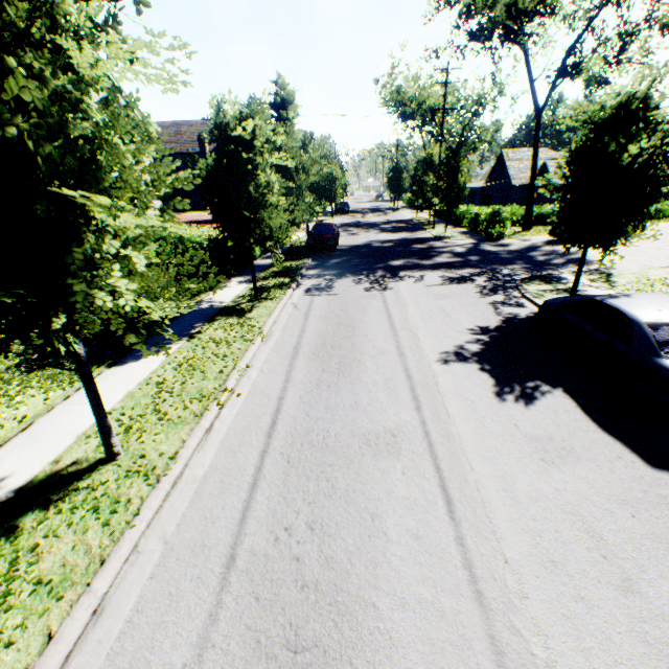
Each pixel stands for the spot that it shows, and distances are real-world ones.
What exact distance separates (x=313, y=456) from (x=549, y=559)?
127 inches

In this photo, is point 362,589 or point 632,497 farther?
point 632,497

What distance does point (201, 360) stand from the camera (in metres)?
8.12

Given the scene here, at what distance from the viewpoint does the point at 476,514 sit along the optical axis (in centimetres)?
431

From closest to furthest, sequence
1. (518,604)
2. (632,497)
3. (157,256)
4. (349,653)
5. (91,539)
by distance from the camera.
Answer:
(349,653), (518,604), (91,539), (632,497), (157,256)

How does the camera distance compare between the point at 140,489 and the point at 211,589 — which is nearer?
the point at 211,589

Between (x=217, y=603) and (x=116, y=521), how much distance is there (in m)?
1.73

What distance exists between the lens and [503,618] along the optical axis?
3283 mm

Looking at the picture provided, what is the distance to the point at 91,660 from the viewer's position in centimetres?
309

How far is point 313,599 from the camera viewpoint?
3.48 meters

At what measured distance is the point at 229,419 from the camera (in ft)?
20.6

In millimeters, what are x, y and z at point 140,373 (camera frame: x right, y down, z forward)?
(-4479, 905, 7727)

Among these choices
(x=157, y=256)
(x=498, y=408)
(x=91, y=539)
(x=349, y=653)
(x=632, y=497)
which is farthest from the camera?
(x=157, y=256)

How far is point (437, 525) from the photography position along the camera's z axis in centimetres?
420

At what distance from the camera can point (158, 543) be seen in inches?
162

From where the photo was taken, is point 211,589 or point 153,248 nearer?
point 211,589

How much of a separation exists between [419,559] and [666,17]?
31842 millimetres

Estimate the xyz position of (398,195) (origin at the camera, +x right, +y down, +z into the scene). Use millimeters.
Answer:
(10588, -22812, 55094)

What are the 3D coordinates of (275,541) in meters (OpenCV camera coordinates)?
(-0.72, 2.52, 4.07)

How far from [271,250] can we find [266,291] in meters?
2.25

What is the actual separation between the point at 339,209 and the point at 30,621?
51286mm

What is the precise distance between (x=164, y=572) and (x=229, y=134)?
11016 mm

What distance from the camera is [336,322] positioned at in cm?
1055
